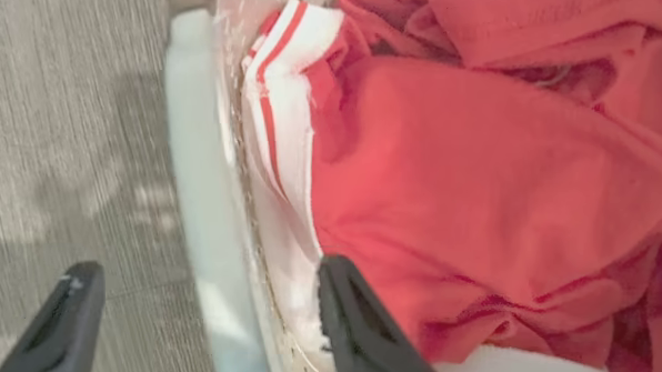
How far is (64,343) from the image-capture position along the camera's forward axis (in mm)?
77

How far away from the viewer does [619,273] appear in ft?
0.815

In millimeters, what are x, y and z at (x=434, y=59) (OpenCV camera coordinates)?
(40, -50, 230)

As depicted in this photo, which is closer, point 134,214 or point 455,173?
point 455,173

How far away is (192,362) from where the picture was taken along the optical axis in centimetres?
27.5

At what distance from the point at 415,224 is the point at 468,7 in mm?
84

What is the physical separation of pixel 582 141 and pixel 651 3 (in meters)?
0.054

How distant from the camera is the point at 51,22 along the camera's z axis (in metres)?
0.261

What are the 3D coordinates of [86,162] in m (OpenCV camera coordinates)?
(-0.125, -0.012, 0.264)

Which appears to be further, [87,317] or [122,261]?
[122,261]

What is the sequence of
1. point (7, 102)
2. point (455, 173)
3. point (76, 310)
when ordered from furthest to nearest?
point (7, 102), point (455, 173), point (76, 310)

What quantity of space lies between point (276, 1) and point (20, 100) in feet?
0.502

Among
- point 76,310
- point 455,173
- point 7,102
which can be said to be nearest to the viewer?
point 76,310

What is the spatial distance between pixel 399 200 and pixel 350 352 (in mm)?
139

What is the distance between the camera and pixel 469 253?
222 mm

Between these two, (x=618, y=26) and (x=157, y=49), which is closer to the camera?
(x=618, y=26)

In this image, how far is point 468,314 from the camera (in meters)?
0.230

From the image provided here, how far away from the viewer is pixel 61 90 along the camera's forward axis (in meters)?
0.262

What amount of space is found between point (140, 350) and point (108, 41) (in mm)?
162

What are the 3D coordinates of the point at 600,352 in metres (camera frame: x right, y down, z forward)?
(0.110, 0.069, 0.244)

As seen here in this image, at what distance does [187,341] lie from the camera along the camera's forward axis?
275 millimetres

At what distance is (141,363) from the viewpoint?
10.61 inches

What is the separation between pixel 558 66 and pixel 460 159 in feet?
0.177
